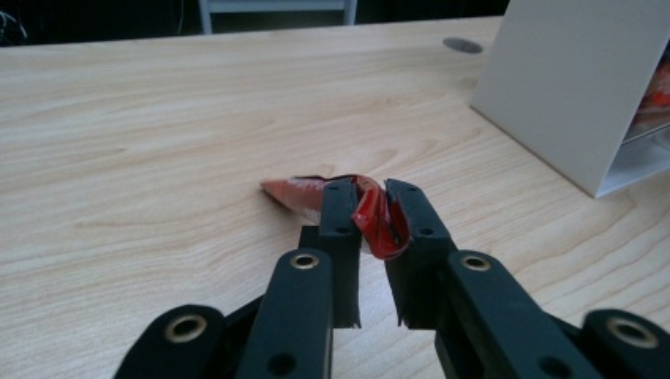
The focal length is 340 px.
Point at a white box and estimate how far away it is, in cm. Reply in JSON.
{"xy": [569, 87], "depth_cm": 22.3}
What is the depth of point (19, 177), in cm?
18.8
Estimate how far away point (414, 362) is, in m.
0.139
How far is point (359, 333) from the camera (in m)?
0.145
